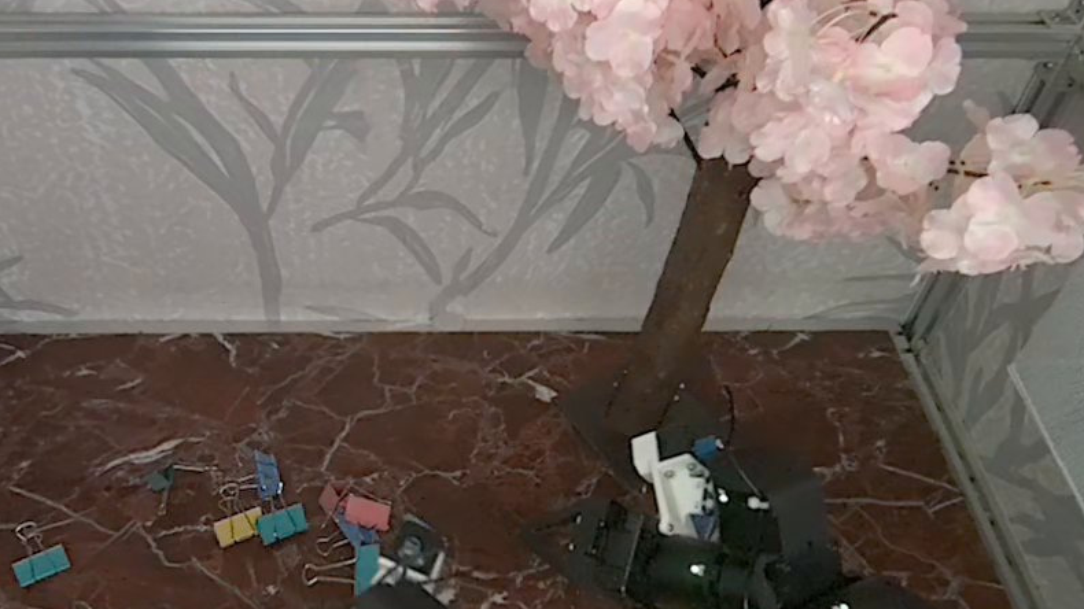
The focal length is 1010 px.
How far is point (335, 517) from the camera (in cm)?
103.3
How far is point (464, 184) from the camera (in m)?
1.123
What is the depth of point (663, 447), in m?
0.774
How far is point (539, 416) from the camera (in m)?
1.151
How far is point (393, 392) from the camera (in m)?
1.171
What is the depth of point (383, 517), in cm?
104.4
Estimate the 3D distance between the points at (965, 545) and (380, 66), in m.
0.773
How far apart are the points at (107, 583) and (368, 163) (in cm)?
52.0
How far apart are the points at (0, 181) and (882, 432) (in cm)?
102.2
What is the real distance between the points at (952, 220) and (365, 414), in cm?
73.3
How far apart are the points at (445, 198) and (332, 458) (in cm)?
31.9
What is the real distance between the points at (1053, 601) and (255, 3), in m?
1.003
